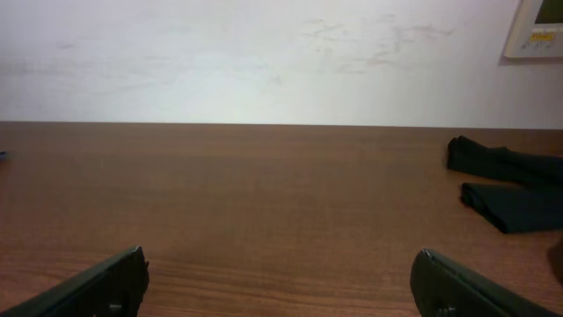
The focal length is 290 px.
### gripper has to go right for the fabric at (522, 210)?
Yes

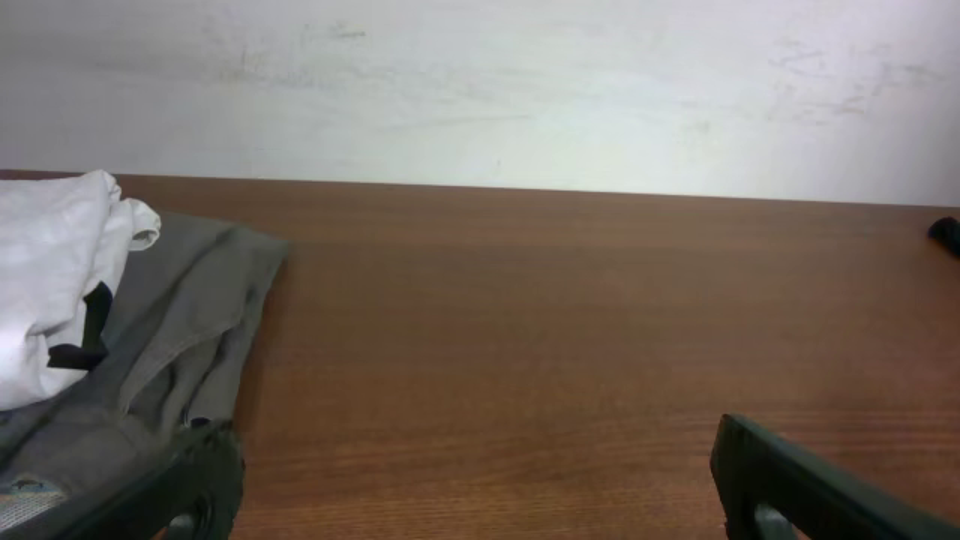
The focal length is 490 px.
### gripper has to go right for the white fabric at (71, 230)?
No

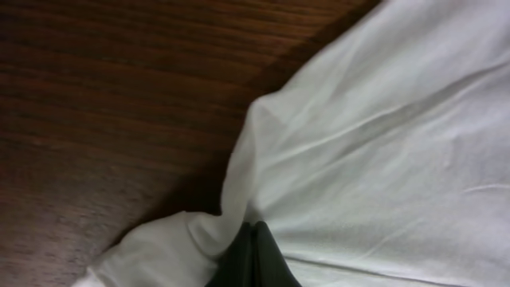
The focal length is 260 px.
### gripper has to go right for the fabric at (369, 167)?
Yes

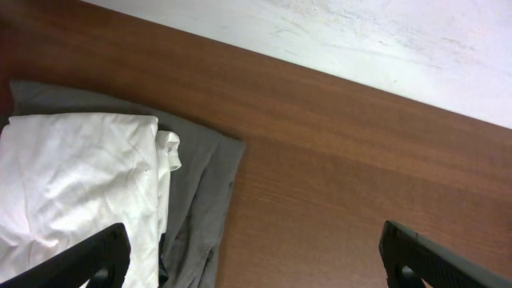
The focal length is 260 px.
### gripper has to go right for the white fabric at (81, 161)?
No

